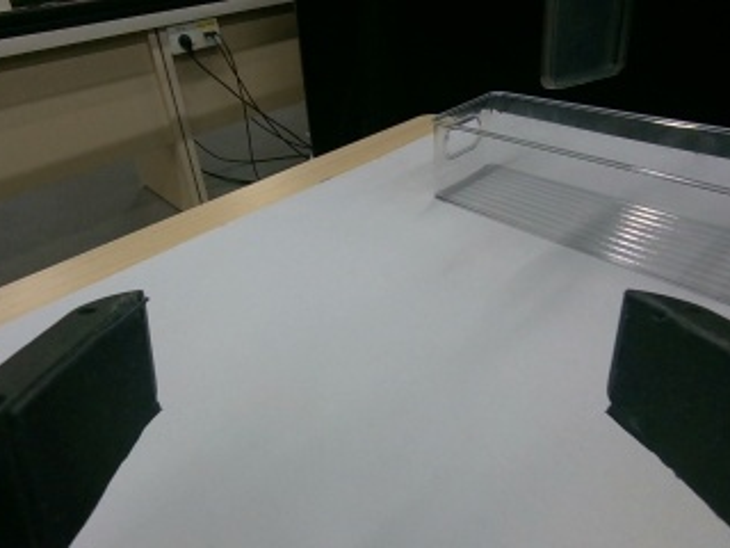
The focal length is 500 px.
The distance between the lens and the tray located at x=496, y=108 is 46 cm.
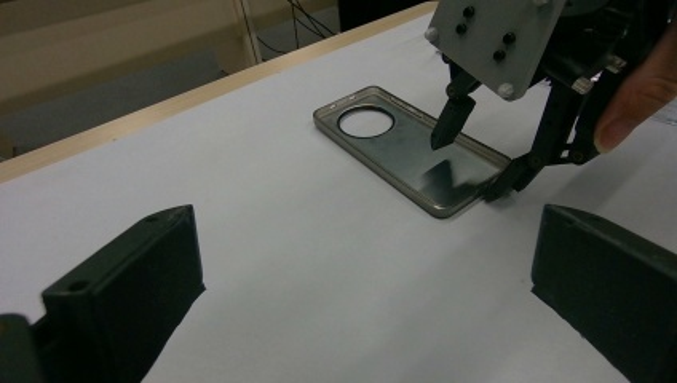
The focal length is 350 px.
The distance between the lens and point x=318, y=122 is 33 cm.
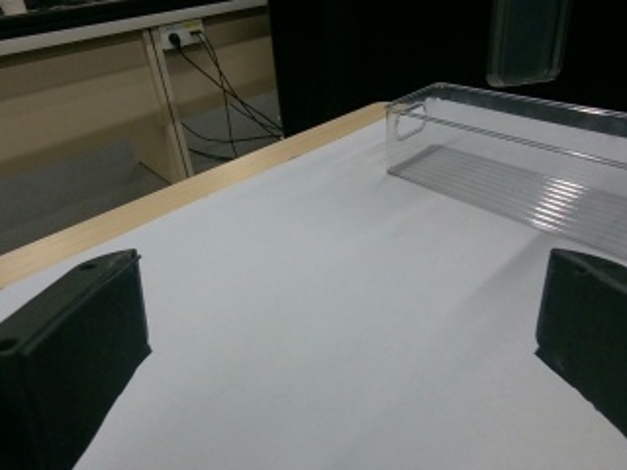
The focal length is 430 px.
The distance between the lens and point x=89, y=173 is 215 cm.
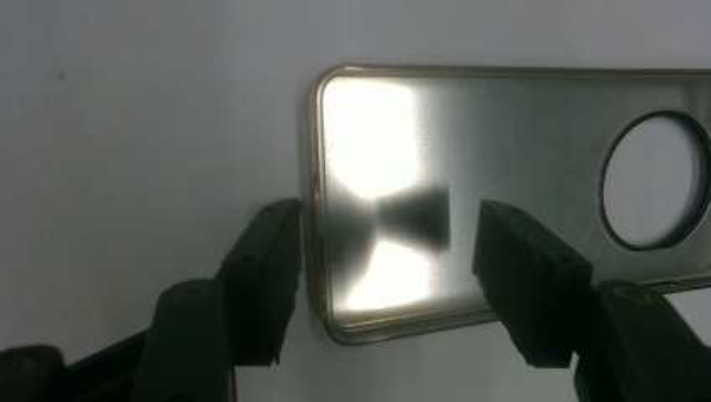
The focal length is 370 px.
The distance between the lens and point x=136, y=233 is 9 cm.
